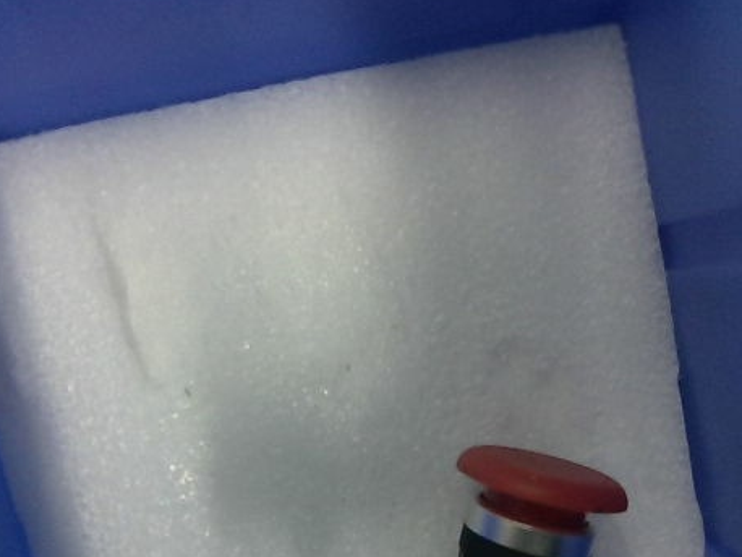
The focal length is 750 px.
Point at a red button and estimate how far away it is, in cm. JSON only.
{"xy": [538, 489], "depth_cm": 16.2}
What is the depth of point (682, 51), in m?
0.165
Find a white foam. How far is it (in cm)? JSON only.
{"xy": [255, 306], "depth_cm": 19.5}
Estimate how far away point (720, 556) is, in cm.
20.0
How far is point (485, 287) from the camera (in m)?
0.196
